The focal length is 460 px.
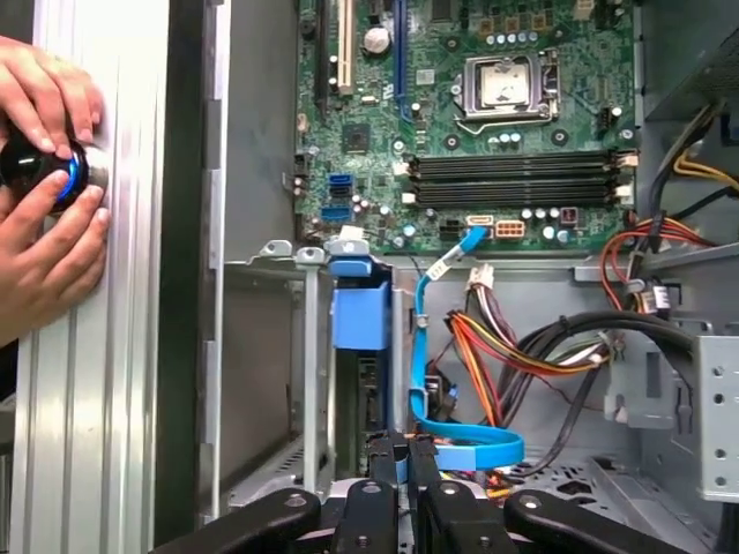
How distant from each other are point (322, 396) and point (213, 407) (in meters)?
0.049

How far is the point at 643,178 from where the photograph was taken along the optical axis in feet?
1.047

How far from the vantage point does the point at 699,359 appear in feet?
0.563

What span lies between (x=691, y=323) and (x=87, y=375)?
18.13 inches

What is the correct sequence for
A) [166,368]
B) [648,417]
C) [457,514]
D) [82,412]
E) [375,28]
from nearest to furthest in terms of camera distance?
[457,514] → [166,368] → [648,417] → [375,28] → [82,412]

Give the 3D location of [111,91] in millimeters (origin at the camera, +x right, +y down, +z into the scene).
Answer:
(-239, -177, 419)

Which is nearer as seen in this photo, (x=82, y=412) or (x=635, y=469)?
(x=635, y=469)

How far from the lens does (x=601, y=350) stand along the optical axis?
0.279m

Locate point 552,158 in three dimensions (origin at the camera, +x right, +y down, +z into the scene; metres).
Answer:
(0.129, -0.087, 0.321)

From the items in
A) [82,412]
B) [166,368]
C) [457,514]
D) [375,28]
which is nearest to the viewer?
[457,514]

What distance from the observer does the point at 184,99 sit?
0.205 m

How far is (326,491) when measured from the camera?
20.5 cm

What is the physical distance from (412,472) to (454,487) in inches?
1.01

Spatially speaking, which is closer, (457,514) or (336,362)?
(457,514)

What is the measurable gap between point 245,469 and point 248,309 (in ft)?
0.306

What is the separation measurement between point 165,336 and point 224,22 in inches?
5.79

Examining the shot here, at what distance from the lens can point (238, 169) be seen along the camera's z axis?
274 mm

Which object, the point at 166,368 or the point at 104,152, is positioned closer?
the point at 166,368

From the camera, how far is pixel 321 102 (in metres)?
0.355

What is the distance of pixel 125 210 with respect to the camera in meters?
0.409

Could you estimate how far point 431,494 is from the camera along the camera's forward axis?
0.113 m

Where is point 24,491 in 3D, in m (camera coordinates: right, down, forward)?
(-0.313, 0.189, 0.410)

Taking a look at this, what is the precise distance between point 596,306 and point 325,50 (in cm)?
28.1
